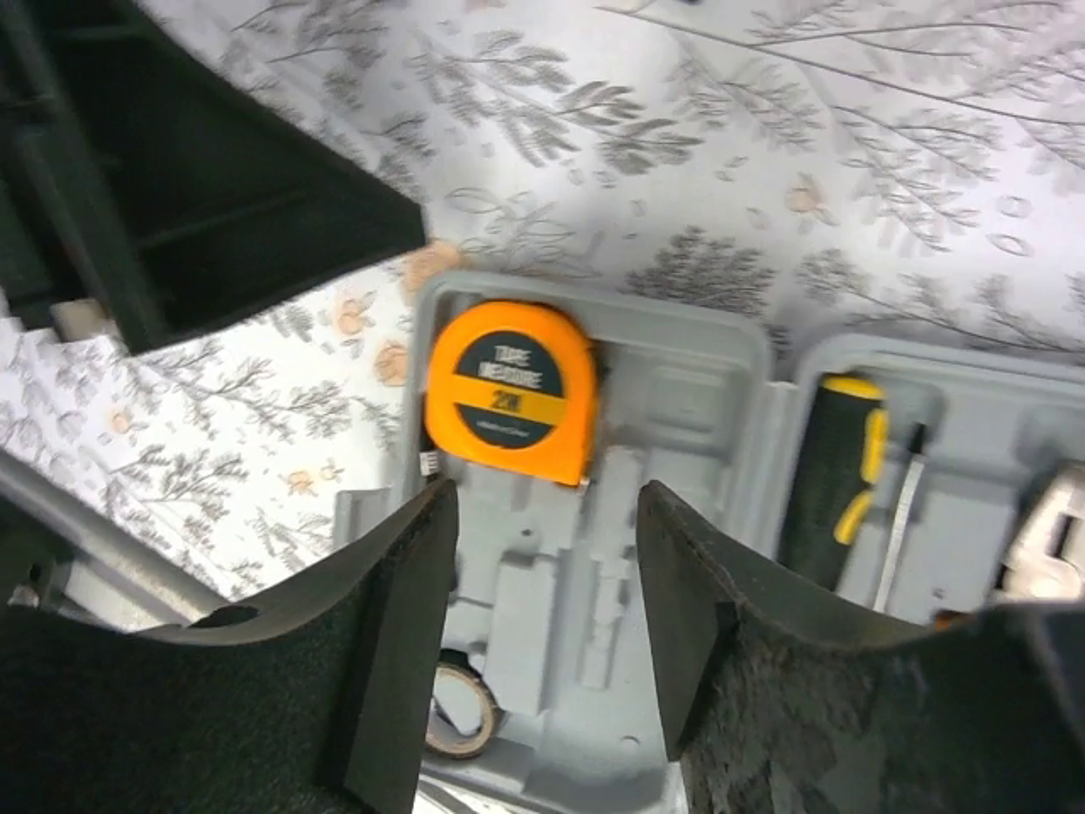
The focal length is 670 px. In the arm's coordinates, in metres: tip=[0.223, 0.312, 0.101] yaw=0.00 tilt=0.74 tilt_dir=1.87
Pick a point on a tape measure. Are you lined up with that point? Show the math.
Tape measure: pixel (511, 399)
Spot straight below the gripper: (614, 427)
Error right in the picture ~ -0.031 m
Error up in the picture ~ 0.011 m
Picture right, in the arm's axes = (cos(yaw), sin(yaw)) = (cos(0.00), sin(0.00)) = (1.000, 0.000)
Picture up, in the arm's axes = (-sin(yaw), cos(yaw)) = (0.000, 1.000)
Move = error right * picture right + error up * picture up = -0.031 * (1.000, 0.000) + 0.011 * (0.000, 1.000) = (-0.031, 0.011) m
New position = tip + move = (0.223, 0.312) + (-0.031, 0.011) = (0.192, 0.323) m
Length of the move = sqrt((-0.031)**2 + 0.011**2) = 0.033 m
Lined up (within 0.02 m)? 0.033 >= 0.02, so no
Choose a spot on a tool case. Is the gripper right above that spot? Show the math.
Tool case: pixel (699, 419)
Spot straight below the gripper: (614, 427)
Error right in the picture ~ 0.029 m
Error up in the picture ~ 0.003 m
Picture right, in the arm's axes = (cos(yaw), sin(yaw)) = (cos(0.00), sin(0.00)) = (1.000, 0.000)
Picture up, in the arm's axes = (-sin(yaw), cos(yaw)) = (0.000, 1.000)
Move = error right * picture right + error up * picture up = 0.029 * (1.000, 0.000) + 0.003 * (0.000, 1.000) = (0.029, 0.003) m
New position = tip + move = (0.223, 0.312) + (0.029, 0.003) = (0.252, 0.315) m
Length of the move = sqrt(0.029**2 + 0.003**2) = 0.029 m
Lined up (within 0.02 m)? 0.029 >= 0.02, so no
